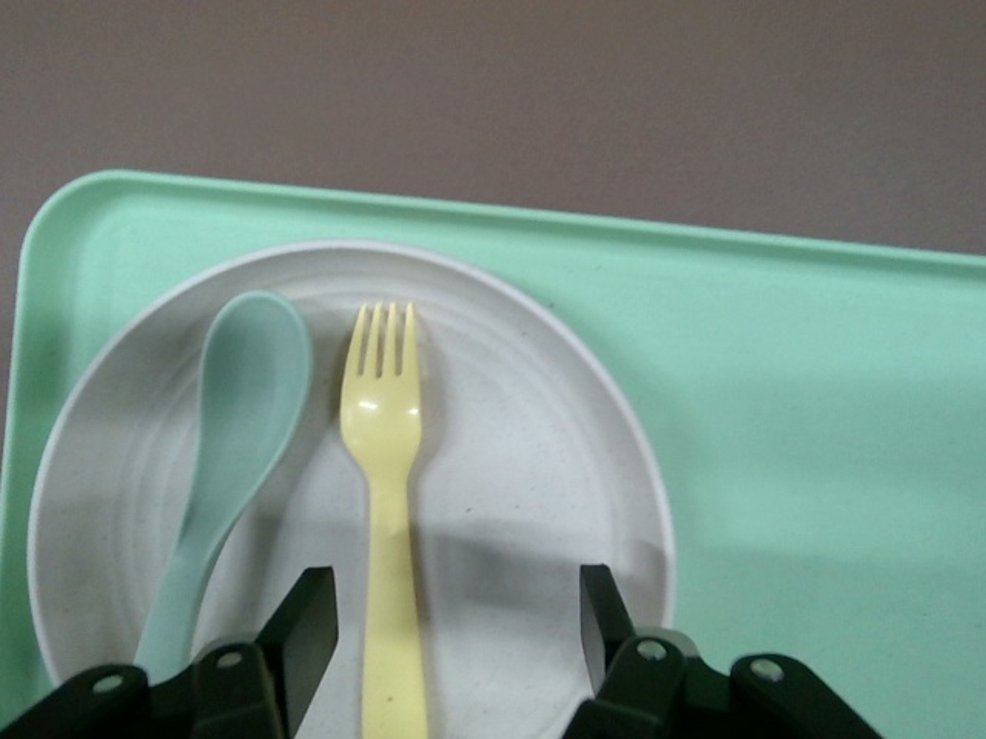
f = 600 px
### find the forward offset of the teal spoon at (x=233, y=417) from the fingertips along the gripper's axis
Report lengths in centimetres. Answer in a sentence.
The along-axis distance from the fingertips to the teal spoon at (x=233, y=417) works out to 3.1 cm.

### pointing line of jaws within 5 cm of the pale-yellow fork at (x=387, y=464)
Yes

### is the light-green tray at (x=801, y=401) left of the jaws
No

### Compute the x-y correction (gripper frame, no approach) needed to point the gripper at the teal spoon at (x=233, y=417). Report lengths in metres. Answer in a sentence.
Aligning the claw with the teal spoon at (x=233, y=417) in the end effector's frame takes 0.073 m left and 0.042 m up.

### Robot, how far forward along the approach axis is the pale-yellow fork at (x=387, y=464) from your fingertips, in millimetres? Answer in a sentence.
Along where the gripper points, the separation between its tips and the pale-yellow fork at (x=387, y=464) is 33 mm.

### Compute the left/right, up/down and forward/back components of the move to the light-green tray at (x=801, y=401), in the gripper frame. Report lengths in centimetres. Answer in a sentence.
The fingertips will meet the light-green tray at (x=801, y=401) after a gripper-frame move of 11.2 cm right, 4.6 cm up and 3.7 cm forward.

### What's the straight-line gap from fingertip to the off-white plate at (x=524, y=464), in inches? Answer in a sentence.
The distance separating the off-white plate at (x=524, y=464) from the fingertips is 1.9 in.

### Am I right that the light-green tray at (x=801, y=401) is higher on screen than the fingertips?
Yes.

